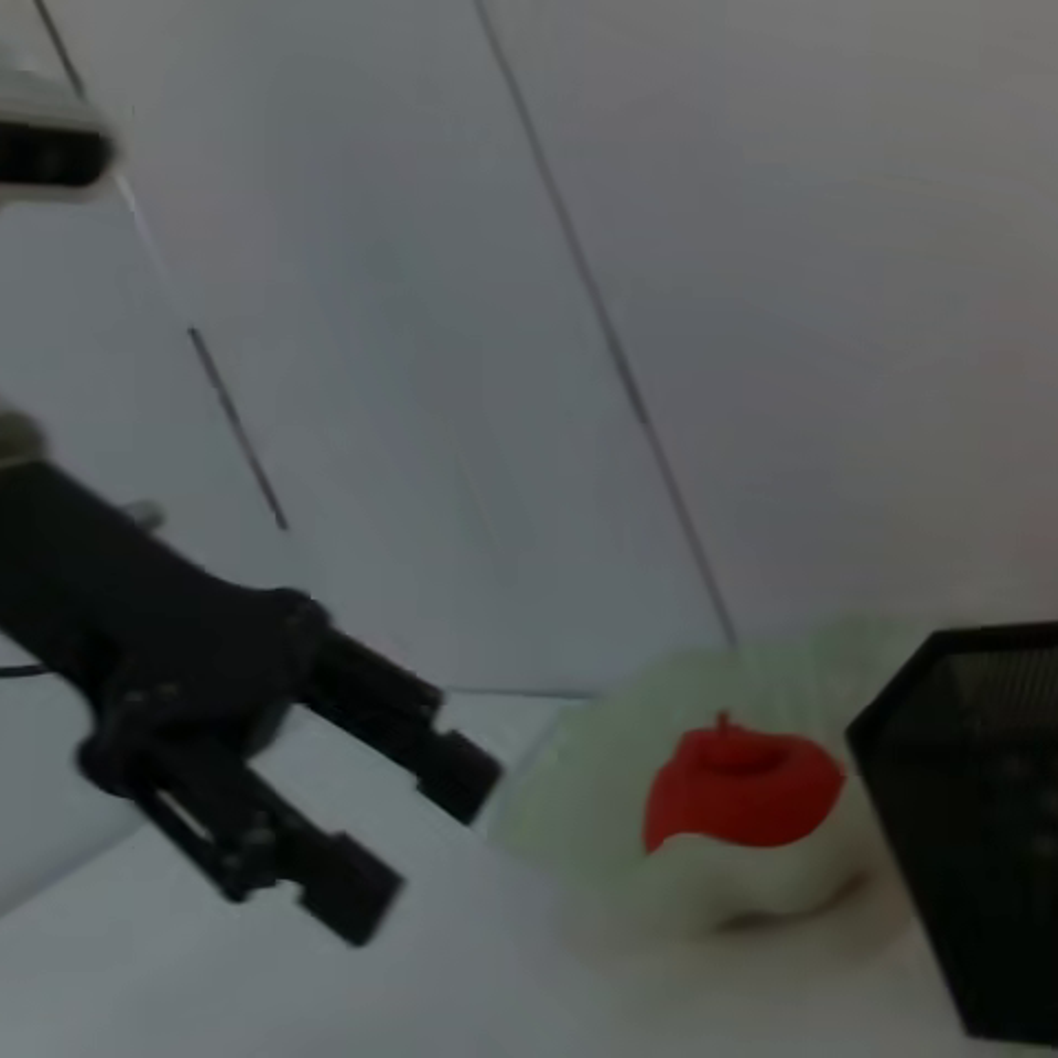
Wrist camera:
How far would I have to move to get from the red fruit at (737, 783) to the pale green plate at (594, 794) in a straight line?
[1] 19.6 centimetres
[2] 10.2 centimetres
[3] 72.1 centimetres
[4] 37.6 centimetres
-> [2]
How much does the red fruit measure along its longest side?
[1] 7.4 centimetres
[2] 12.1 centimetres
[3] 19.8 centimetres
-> [1]
